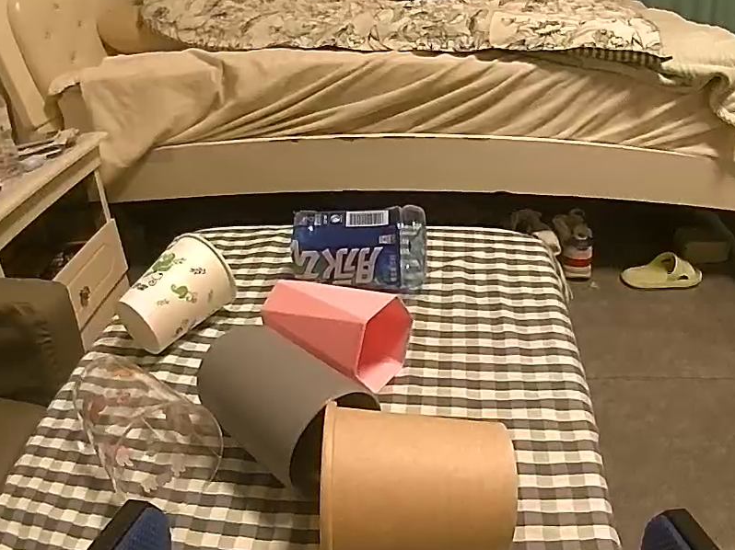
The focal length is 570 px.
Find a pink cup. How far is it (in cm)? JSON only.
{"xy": [350, 330], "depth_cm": 36.6}
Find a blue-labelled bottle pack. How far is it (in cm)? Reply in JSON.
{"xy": [359, 259], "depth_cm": 46.2}
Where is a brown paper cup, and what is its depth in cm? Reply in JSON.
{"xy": [419, 496], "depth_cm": 24.5}
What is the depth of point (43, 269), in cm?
123.8
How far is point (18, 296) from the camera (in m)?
0.65
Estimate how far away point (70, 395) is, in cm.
39.1
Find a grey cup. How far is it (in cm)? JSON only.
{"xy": [267, 399], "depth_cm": 30.6}
